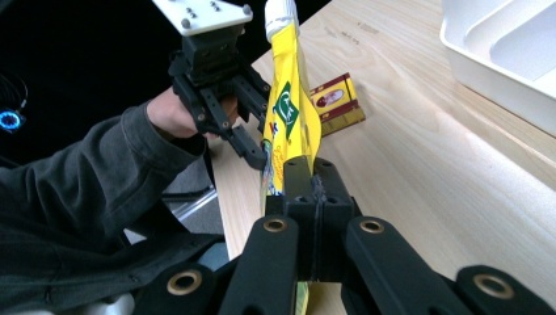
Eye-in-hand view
distance camera the spot at pixel (154, 95)
[1] 72.2 centimeters
[2] 108.4 centimeters
[3] 162.6 centimeters
-> 2
Seen from the camera, which is farther off, the spot at pixel (349, 251) or the spot at pixel (20, 110)?
[1] the spot at pixel (349, 251)
[2] the spot at pixel (20, 110)
-> 2
Which is closest to the camera between the spot at pixel (311, 53) and the spot at pixel (214, 229)?
[1] the spot at pixel (214, 229)
[2] the spot at pixel (311, 53)
-> 2
